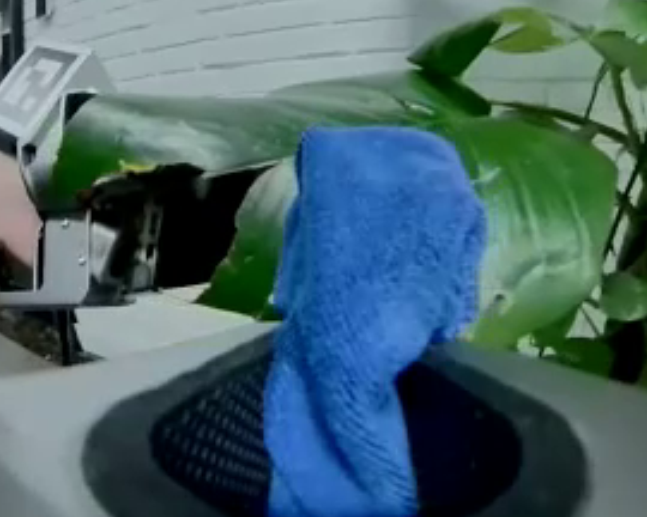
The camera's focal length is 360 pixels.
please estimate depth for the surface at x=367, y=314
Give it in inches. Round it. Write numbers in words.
Three inches.
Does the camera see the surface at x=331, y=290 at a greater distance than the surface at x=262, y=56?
No.
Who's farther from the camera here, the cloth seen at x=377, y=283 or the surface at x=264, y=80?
The surface at x=264, y=80.
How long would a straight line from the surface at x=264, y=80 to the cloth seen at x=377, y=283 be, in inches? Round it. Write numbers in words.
Twenty-nine inches.
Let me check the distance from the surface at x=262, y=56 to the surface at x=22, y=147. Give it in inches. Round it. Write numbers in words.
Twenty-six inches.
